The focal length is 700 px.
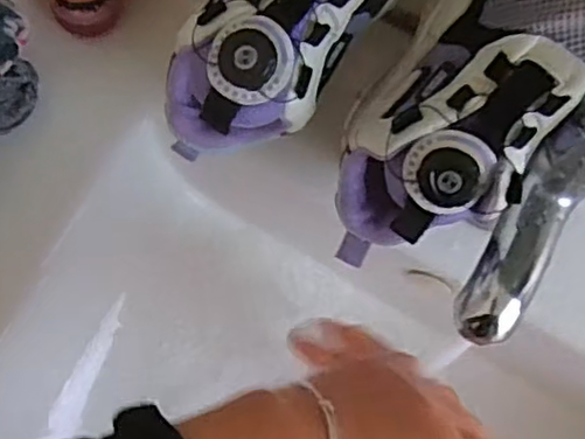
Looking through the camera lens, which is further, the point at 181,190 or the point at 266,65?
the point at 181,190

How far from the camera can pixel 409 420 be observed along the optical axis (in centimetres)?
39.9

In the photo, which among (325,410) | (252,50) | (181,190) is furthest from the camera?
(181,190)

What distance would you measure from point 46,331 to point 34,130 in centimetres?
14.0

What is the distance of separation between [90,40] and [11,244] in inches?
5.92

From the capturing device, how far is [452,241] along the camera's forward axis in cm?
48.7

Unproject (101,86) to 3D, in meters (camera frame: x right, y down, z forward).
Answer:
(-0.134, -0.093, 0.474)

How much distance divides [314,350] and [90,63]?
0.247 m

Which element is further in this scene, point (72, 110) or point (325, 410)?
point (72, 110)

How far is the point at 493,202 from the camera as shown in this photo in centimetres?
35.8

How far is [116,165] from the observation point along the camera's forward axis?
0.490 m

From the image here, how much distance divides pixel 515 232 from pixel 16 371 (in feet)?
1.067

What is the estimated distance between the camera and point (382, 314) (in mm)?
601

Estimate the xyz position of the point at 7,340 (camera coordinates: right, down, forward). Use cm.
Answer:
(-19.1, 8.1, 45.2)

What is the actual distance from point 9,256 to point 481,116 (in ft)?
0.993

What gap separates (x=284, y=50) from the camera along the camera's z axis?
13.29 inches

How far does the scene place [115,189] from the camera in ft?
1.620

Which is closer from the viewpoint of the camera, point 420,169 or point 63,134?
point 420,169

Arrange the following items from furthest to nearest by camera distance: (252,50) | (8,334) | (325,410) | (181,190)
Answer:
(181,190), (8,334), (325,410), (252,50)

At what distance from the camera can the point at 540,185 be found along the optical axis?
39.2 cm

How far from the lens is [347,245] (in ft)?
1.386

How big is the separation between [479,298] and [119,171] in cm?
25.3

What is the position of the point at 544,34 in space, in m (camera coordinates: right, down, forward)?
(0.106, -0.080, 0.321)
